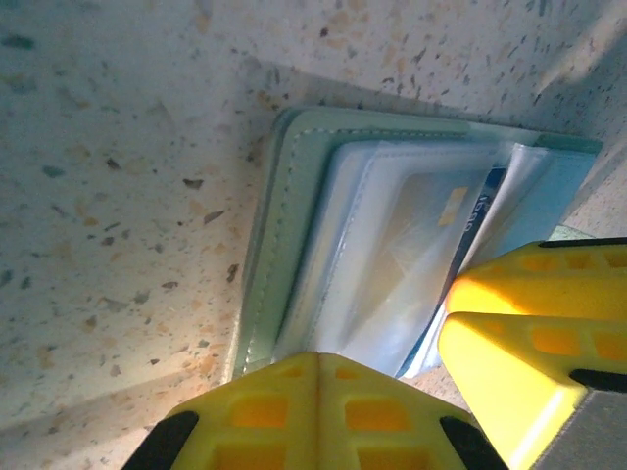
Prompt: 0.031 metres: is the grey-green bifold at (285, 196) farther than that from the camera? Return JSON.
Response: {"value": true}

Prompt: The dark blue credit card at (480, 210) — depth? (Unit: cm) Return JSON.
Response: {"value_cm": 12}

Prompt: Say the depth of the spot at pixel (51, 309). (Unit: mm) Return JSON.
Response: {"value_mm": 57}

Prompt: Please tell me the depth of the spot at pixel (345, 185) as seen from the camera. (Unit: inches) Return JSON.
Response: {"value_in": 3}

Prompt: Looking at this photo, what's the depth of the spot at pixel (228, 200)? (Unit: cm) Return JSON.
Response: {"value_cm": 7}

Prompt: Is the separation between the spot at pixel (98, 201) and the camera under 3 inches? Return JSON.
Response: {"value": true}

